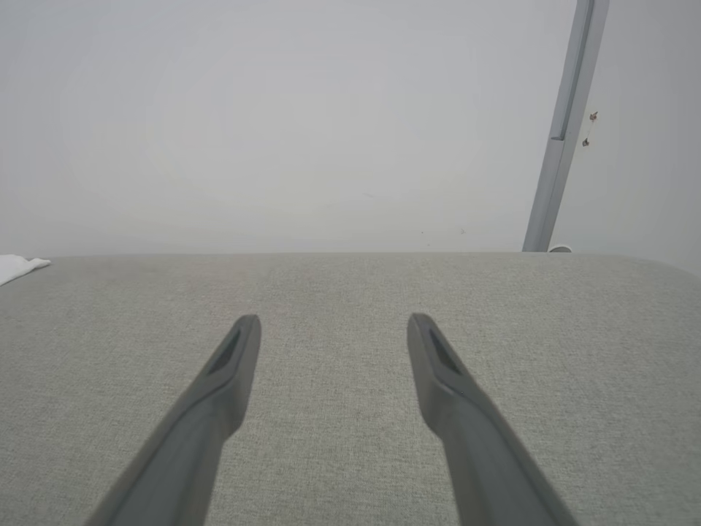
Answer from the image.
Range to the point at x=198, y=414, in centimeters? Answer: 7.1 cm
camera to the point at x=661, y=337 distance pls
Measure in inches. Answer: 12.3 in
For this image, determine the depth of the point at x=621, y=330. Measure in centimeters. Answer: 32.0 cm
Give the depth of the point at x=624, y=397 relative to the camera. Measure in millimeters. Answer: 256 mm
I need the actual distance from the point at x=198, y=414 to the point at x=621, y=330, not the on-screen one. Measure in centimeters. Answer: 36.2 cm
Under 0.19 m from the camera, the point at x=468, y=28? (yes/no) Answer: no
